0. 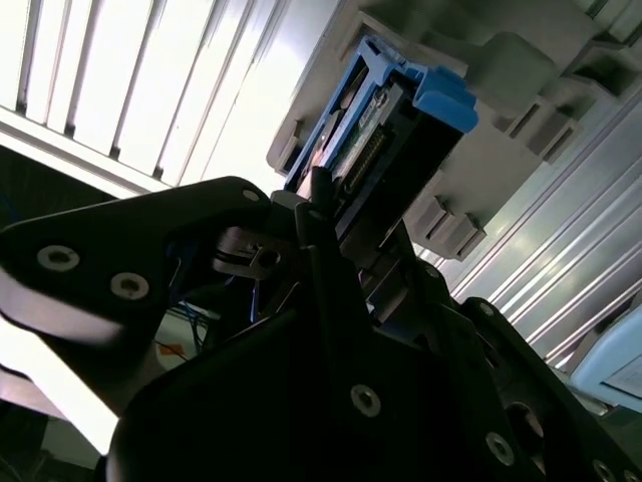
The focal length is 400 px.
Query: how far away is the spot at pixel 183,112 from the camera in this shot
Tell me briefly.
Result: I'd estimate 32.7 cm.
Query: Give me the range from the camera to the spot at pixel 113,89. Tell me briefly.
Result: Its depth is about 31.8 cm.
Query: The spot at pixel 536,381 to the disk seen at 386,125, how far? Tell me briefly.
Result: 8.4 cm or so.
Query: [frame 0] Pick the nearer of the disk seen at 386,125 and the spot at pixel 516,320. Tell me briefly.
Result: The disk seen at 386,125 is closer.
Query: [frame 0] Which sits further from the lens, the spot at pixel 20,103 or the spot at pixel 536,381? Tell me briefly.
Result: The farther one is the spot at pixel 20,103.
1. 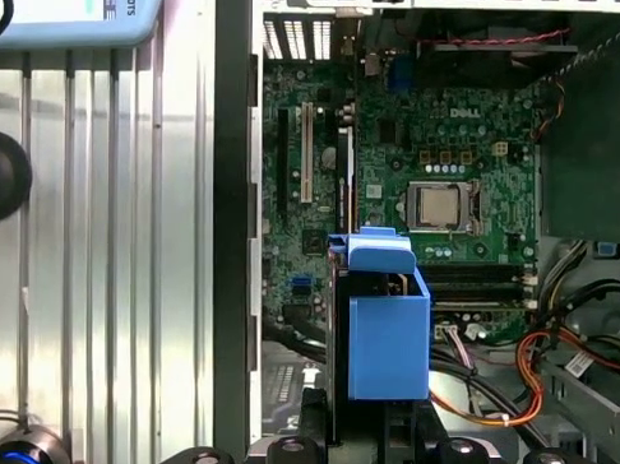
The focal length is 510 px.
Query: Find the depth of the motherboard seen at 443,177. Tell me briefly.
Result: It's about 43.5 cm away.
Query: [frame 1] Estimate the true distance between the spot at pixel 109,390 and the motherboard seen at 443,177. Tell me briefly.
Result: About 35.6 cm apart.
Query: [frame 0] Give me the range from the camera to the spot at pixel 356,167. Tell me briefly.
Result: Approximately 13.4 cm.
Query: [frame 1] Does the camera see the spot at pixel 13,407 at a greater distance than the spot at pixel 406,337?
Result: Yep
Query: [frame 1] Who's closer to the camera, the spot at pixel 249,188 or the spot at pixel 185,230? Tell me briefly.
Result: That's the spot at pixel 249,188.
